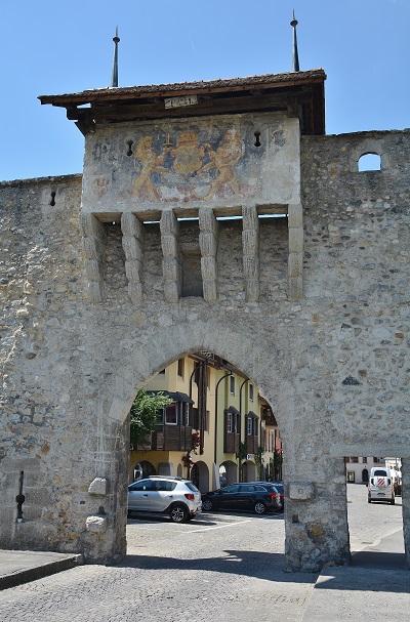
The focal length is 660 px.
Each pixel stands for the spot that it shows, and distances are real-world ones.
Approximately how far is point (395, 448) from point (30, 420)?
6.05m

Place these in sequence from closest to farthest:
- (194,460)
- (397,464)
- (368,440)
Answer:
(368,440), (194,460), (397,464)

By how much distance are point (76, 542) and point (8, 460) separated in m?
1.84

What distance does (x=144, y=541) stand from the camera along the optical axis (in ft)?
46.8

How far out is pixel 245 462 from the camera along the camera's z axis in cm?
3906

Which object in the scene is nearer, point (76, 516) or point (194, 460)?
point (76, 516)

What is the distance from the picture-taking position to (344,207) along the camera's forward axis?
10953 mm

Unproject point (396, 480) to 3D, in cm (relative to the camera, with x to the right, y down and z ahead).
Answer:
(1190, 1053, 4109)

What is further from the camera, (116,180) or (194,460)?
(194,460)

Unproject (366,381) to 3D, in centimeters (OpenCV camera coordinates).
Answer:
(254, 111, 1037)

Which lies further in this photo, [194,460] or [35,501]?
[194,460]

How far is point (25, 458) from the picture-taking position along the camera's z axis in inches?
443

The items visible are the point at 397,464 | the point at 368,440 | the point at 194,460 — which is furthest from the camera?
the point at 397,464

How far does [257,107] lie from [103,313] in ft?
14.2

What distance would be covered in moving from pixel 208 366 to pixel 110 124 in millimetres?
24250

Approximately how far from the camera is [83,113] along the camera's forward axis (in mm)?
11164

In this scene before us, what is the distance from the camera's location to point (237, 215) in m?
10.9

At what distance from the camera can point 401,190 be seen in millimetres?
10867

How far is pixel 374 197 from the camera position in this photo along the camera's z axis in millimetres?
10922

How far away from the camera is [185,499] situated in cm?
2034

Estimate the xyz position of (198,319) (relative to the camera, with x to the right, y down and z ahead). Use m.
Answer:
(-0.11, 0.14, 11.09)

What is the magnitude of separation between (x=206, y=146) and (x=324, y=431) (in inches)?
197

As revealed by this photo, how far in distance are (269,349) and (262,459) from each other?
33.5m
